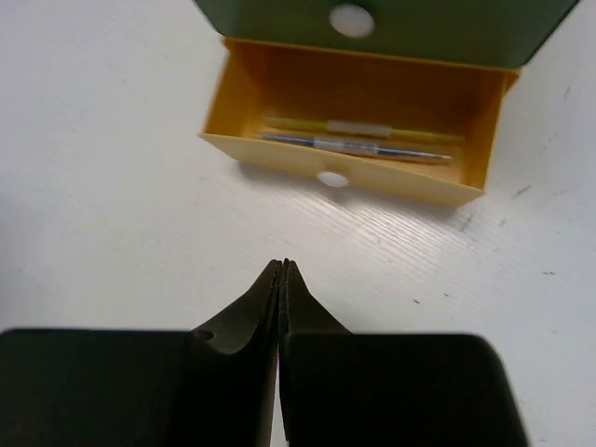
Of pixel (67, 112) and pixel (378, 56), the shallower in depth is pixel (378, 56).
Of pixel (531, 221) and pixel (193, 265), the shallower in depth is pixel (531, 221).
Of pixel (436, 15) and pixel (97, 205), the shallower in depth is pixel (436, 15).
